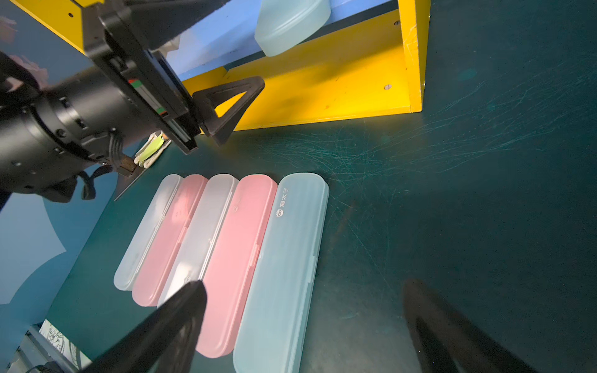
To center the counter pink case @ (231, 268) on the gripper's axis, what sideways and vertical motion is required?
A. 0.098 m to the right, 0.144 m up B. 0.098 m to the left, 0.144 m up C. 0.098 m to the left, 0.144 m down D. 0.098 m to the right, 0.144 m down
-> C
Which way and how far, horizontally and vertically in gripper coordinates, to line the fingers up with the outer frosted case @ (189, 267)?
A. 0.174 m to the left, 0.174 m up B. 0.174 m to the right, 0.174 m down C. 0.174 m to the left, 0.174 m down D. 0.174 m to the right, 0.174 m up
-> C
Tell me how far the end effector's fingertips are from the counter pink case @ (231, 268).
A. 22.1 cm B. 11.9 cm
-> A
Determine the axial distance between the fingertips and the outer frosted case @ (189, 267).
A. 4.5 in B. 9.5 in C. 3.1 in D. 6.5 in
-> D
